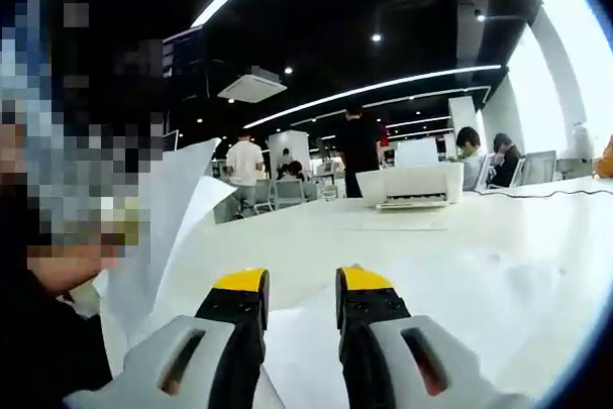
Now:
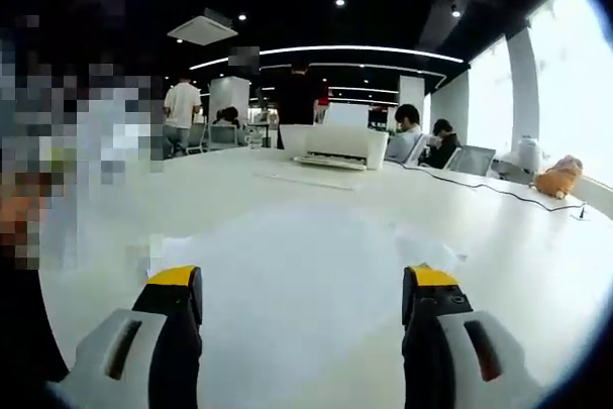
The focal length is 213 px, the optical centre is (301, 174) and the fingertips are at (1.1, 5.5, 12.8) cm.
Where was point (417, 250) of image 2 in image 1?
[525, 279]
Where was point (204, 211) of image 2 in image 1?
[302, 274]
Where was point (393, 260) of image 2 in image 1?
[506, 297]
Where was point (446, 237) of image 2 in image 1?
[544, 256]
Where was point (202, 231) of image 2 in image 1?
[307, 298]
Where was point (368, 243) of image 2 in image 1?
[480, 283]
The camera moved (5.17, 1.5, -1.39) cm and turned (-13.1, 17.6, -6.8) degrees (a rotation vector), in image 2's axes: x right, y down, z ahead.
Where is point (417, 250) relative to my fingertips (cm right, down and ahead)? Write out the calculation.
In image 1: (525, 279)
Lens distortion: too large to triangulate
Depth: about 23.3 cm
Right of the camera: about 15.0 cm
Down from the camera: about 9.9 cm
From the fingertips = (right, down, depth) - fingertips = (15.0, 9.9, 23.3) - (1.1, 5.5, 12.8) = (13.9, 4.4, 10.5) cm
Would the fingertips close on that exact spot? no
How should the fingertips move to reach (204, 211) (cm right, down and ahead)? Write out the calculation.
In image 1: (302, 274)
Lens distortion: too large to triangulate
Depth: about 32.8 cm
Right of the camera: about -16.3 cm
Down from the camera: about 6.3 cm
From the fingertips = (right, down, depth) - fingertips = (-16.3, 6.3, 32.8) - (1.1, 5.5, 12.8) = (-17.4, 0.8, 20.0) cm
Would the fingertips close on that exact spot? no
